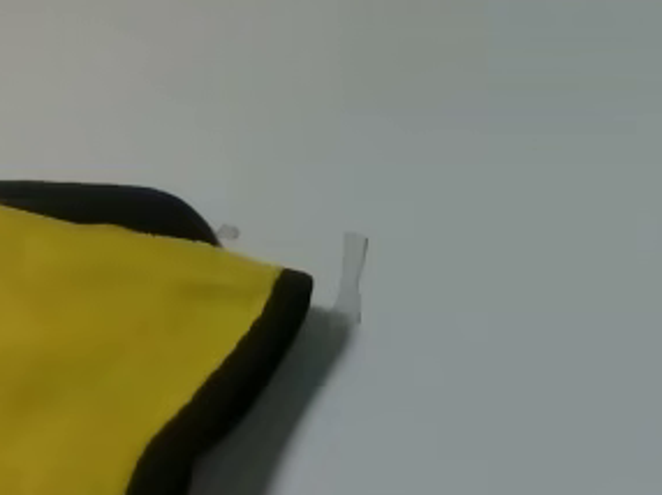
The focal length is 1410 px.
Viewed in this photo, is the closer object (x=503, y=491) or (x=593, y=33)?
(x=503, y=491)

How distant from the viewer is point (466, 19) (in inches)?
20.88

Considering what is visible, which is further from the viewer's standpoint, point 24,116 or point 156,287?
point 24,116

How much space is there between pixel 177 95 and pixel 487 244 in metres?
0.135

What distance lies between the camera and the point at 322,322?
0.445 m

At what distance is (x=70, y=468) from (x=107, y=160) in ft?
0.453

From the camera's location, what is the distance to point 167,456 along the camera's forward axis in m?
0.396

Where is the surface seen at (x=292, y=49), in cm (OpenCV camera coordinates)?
(-1.4, -7.4, 53.1)

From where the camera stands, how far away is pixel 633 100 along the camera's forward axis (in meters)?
0.491

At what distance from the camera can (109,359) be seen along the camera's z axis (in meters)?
0.432

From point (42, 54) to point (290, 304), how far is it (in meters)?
0.175

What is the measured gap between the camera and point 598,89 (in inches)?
19.54

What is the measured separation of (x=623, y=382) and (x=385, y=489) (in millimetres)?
78

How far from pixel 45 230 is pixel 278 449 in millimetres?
106

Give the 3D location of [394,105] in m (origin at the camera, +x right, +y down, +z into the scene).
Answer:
(0.023, -0.051, 0.505)

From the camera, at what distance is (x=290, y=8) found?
54.7cm

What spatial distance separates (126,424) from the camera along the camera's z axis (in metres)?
0.411

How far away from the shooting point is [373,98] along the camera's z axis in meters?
0.509

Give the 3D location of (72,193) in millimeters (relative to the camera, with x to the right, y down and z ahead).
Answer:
(-83, -18, 475)

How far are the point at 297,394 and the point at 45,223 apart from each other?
9.9 centimetres

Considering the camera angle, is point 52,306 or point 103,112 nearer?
point 52,306
